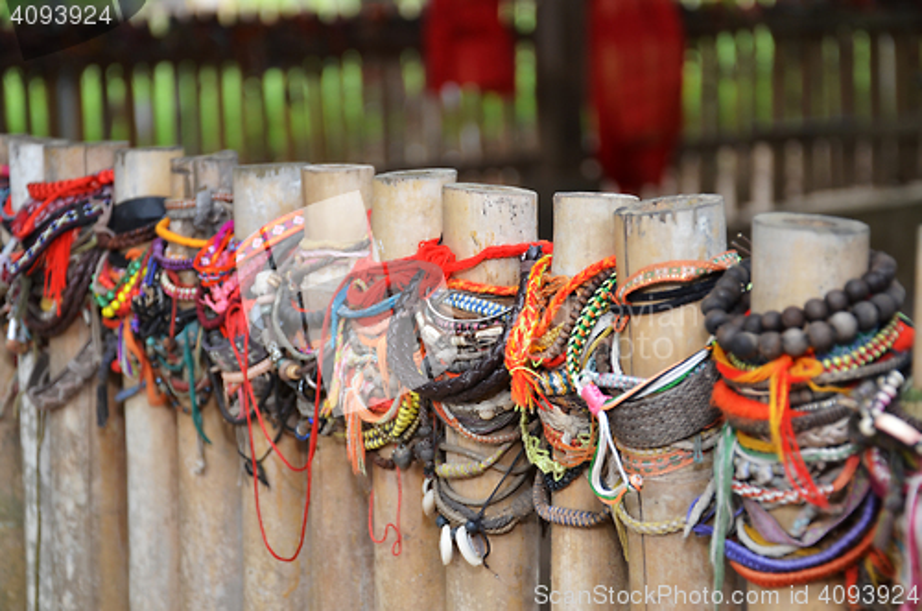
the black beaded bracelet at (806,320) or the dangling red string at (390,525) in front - The black beaded bracelet
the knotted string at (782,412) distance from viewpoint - 22.8 inches
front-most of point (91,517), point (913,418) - Point (913,418)
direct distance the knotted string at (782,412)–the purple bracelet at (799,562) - 2.5 inches
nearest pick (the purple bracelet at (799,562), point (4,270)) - The purple bracelet at (799,562)
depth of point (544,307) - 26.7 inches
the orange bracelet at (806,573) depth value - 23.4 inches
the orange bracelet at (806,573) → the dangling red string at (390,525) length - 9.6 inches
